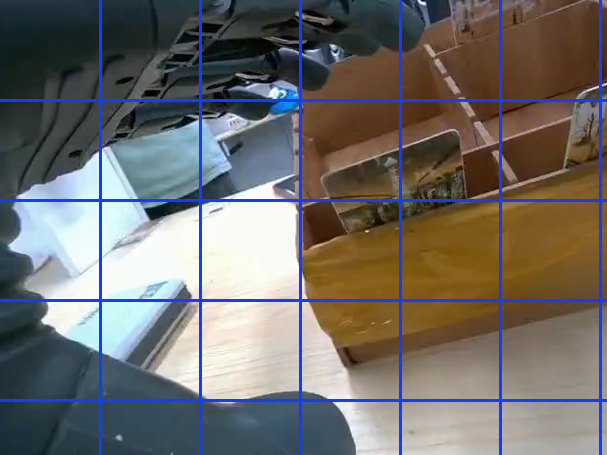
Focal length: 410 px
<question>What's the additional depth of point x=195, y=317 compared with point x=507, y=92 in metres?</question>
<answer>Roughly 0.064 metres farther from the camera.</answer>
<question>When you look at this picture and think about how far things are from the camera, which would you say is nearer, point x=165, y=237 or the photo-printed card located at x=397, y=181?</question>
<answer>That would be the photo-printed card located at x=397, y=181.</answer>
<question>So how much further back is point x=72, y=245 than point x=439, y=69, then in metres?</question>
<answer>It's 0.339 metres deeper.</answer>
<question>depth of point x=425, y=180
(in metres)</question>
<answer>Around 0.161 metres.</answer>
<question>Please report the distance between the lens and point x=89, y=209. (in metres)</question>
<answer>It's roughly 0.632 metres from the lens.</answer>
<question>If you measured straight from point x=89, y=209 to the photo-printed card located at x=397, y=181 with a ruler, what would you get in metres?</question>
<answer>Roughly 0.595 metres in a straight line.</answer>
